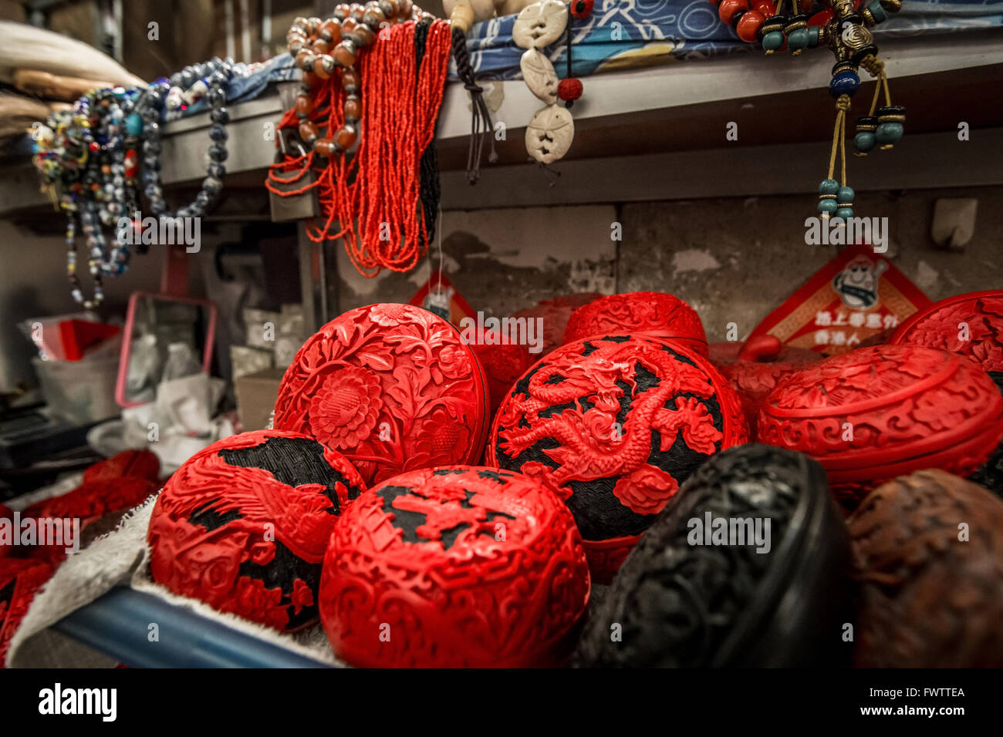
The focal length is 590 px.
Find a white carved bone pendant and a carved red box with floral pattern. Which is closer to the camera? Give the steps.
White carved bone pendant: at (550, 133), depth ≈ 32.2 cm
Carved red box with floral pattern: at (454, 573), depth ≈ 19.8 cm
Compare the depths: 19.8 < 32.2
Answer: carved red box with floral pattern
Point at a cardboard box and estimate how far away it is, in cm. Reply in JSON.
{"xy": [257, 397], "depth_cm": 53.2}
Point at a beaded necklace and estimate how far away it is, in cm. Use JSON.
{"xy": [113, 163], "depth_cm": 49.9}
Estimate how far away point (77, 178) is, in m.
0.53
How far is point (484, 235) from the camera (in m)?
0.54
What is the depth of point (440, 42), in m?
0.35
